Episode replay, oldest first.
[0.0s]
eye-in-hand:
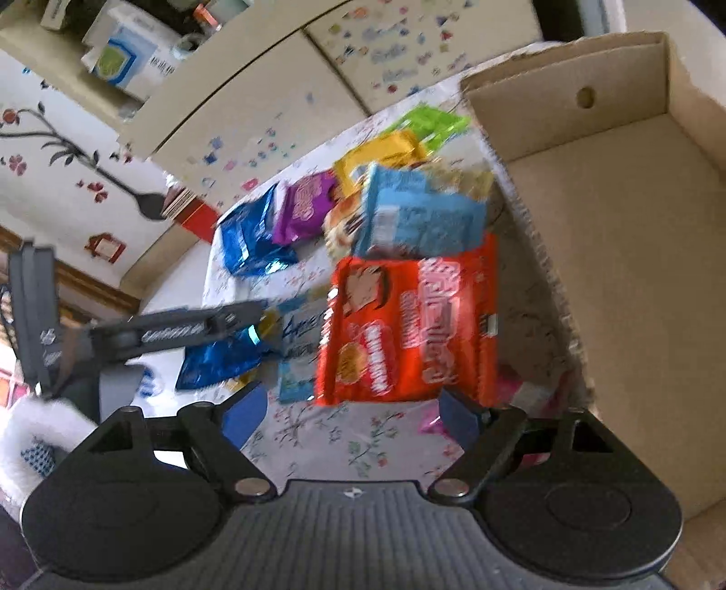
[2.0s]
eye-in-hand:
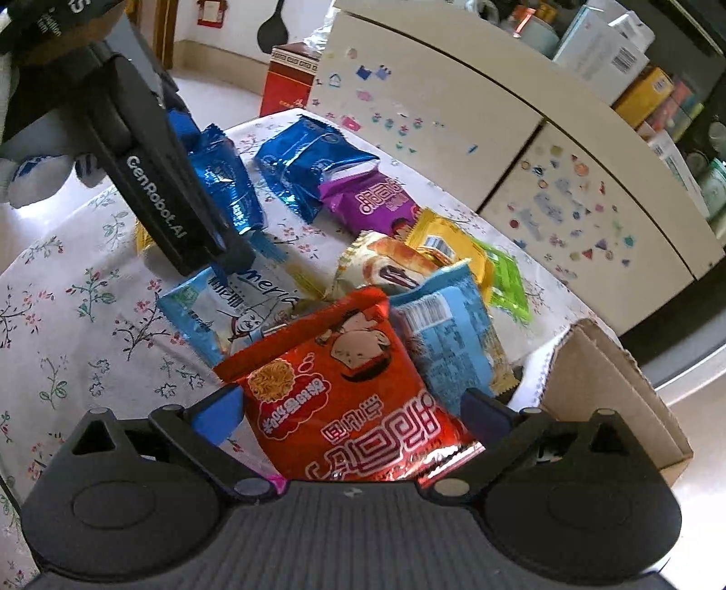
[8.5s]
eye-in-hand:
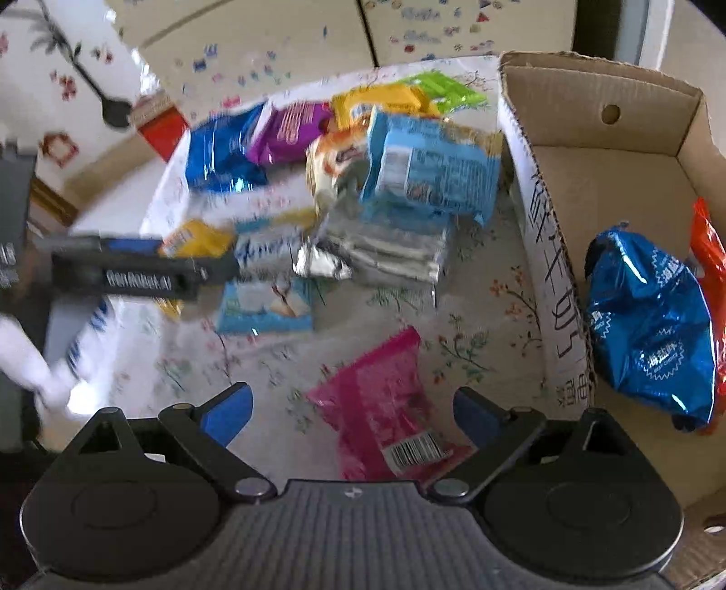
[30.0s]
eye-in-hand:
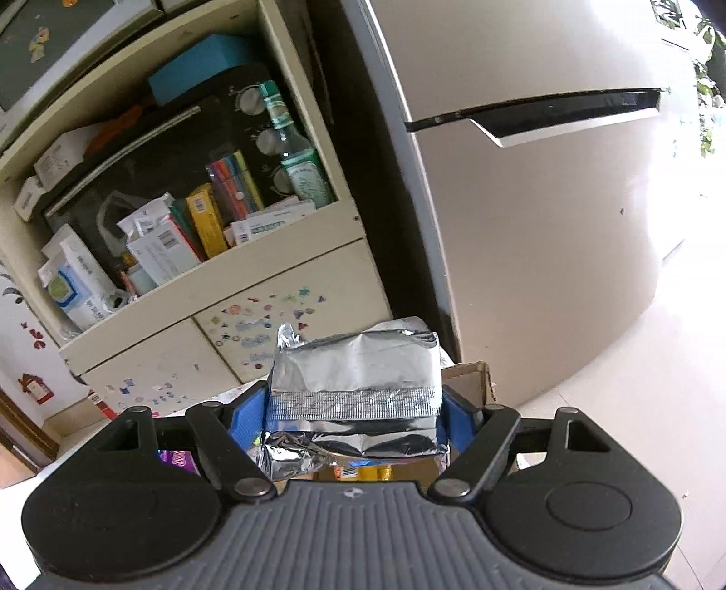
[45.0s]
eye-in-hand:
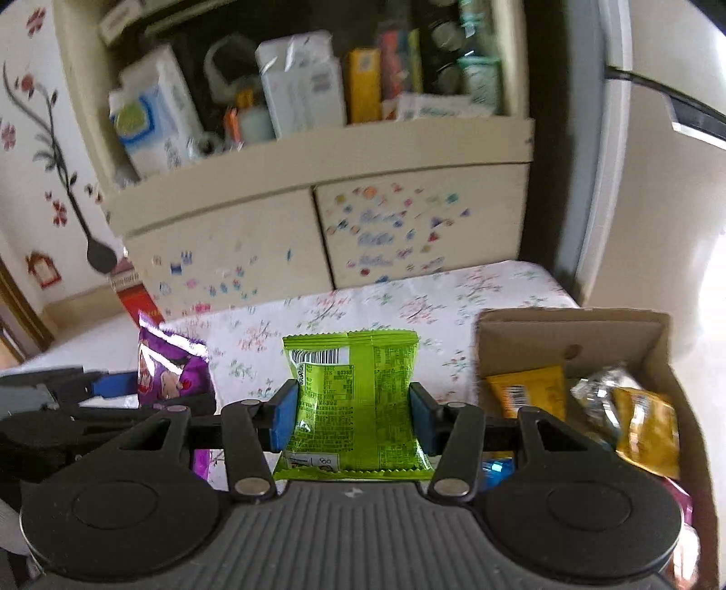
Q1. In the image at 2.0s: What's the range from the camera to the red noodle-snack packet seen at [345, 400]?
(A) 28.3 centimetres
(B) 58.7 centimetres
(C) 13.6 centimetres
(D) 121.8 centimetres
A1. C

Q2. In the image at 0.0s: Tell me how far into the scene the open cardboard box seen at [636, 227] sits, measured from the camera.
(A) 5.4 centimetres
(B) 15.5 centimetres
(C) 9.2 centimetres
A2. B

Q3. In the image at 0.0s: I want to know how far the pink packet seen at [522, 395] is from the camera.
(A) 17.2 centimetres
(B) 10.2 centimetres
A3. A

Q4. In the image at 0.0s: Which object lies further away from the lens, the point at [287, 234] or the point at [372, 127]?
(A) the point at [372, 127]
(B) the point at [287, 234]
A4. A

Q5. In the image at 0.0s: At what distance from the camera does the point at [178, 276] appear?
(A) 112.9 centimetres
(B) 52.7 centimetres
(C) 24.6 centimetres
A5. A

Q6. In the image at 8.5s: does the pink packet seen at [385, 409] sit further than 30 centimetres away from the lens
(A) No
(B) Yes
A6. A

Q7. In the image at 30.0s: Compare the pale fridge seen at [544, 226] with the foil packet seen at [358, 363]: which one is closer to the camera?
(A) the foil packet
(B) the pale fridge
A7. A

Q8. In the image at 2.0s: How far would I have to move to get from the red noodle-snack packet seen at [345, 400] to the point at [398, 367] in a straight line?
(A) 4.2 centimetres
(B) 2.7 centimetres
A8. B

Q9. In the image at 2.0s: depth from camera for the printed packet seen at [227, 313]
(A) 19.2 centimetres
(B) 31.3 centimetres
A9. A

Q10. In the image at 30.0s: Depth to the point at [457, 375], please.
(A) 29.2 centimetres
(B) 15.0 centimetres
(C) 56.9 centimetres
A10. A

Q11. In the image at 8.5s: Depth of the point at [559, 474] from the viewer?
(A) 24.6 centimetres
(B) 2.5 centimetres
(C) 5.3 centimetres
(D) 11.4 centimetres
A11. C

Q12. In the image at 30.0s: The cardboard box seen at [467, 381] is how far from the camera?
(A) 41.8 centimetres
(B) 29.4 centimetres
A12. B

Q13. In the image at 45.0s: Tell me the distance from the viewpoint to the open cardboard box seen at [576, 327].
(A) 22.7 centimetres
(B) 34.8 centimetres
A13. A

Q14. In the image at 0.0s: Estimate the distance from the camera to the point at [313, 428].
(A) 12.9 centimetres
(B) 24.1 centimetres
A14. B

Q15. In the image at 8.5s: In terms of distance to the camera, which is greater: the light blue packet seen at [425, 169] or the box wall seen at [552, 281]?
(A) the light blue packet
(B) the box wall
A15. A

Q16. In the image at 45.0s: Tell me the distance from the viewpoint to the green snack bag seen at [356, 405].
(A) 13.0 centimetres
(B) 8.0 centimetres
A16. A

